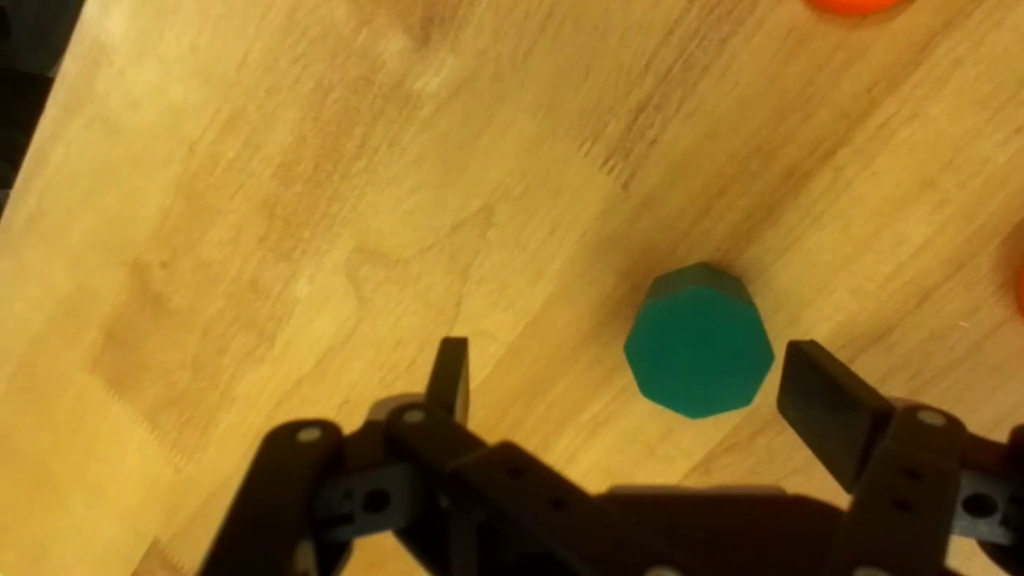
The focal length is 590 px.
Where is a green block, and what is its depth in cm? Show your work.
Location: (698, 352)
Opposite edges: (630, 367), (762, 320)
Apparent size = √((762 − 630)² + (367 − 320)²) = 140 px
True size ≈ 3.7 cm
Depth = focal length × true size ÷ apparent size = 590 × 3.7 ÷ 140 = 15.6 cm
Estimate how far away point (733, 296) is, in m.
0.16
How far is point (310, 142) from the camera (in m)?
0.23
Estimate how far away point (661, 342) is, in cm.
16.3
